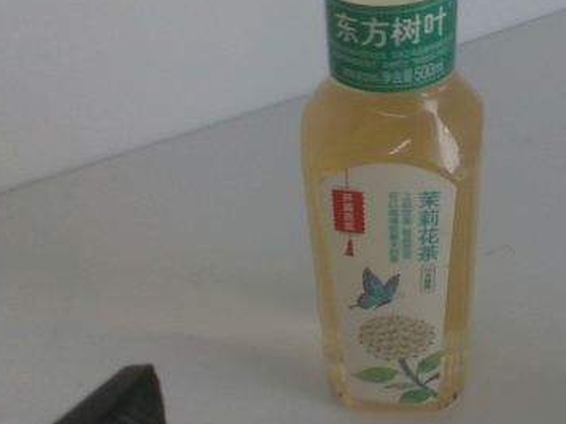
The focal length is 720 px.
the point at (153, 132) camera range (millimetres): 498
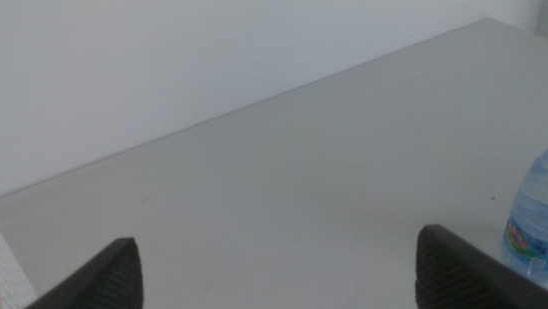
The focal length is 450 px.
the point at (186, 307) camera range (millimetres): 444
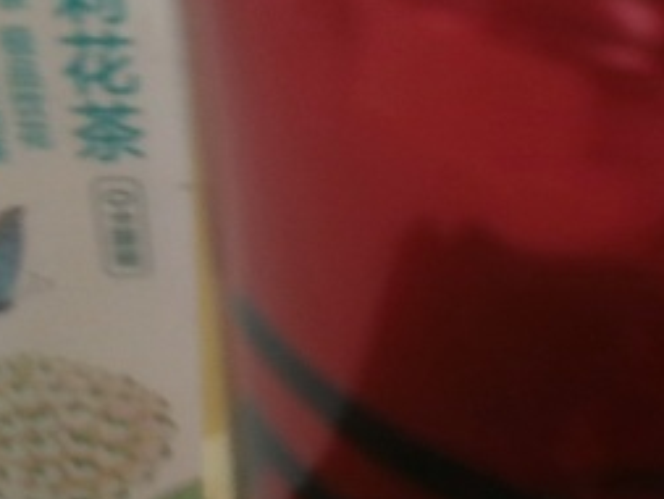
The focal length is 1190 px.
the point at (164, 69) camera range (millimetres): 124
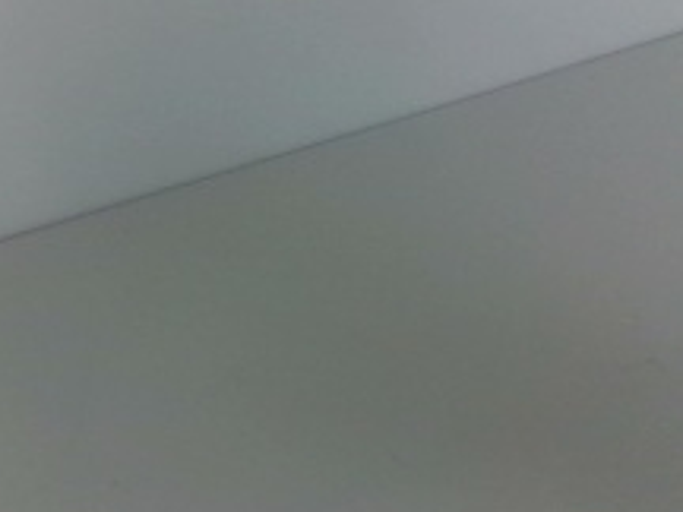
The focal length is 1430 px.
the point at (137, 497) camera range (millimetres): 527
